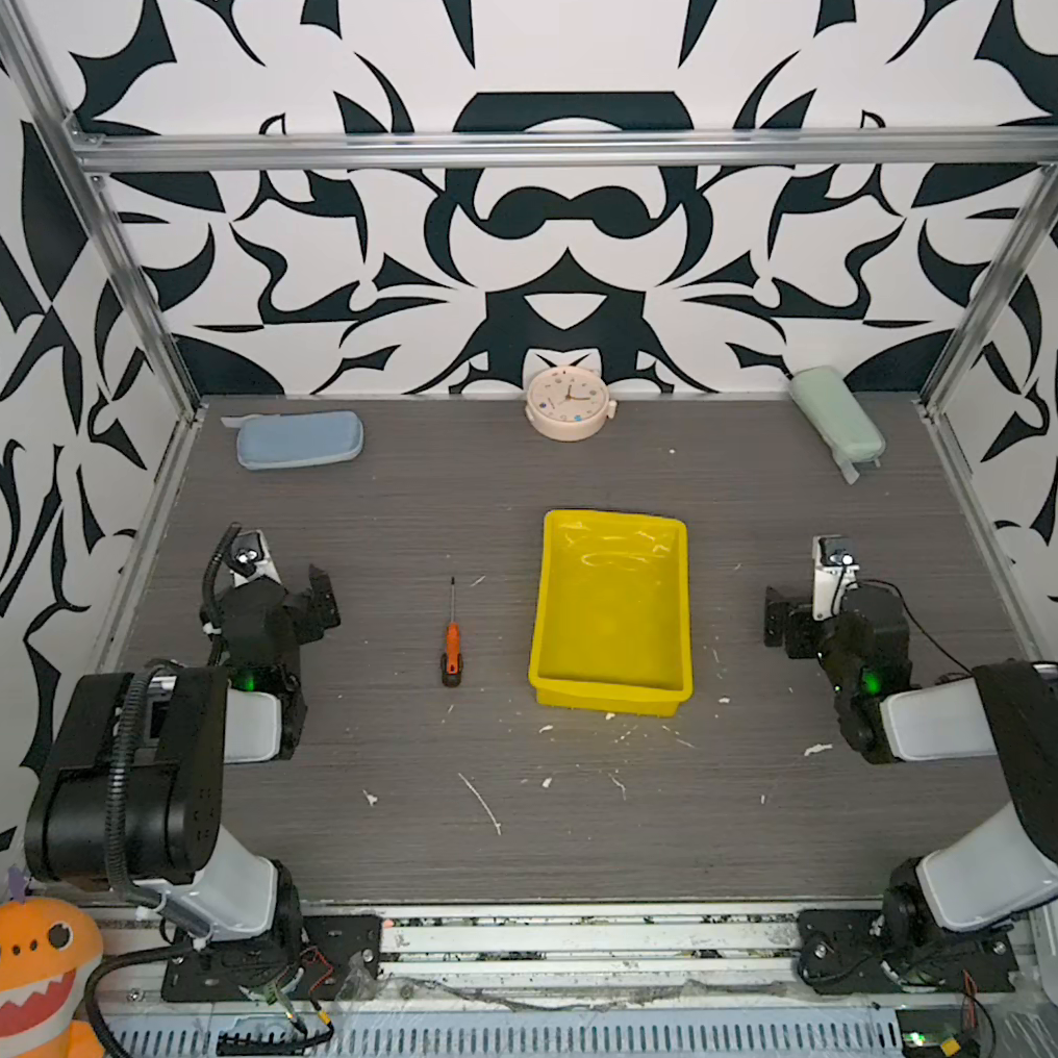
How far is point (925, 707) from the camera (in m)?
0.652
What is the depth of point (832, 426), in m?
1.170
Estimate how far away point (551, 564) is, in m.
0.963
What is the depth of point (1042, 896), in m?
0.554
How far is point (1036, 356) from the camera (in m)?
1.045
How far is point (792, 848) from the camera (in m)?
0.824
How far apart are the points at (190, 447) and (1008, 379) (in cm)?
120.7
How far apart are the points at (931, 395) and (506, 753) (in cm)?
88.2
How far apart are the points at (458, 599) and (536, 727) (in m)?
0.195
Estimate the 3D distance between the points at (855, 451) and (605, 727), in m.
0.553
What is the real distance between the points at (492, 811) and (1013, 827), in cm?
49.5
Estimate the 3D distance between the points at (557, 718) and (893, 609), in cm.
38.5
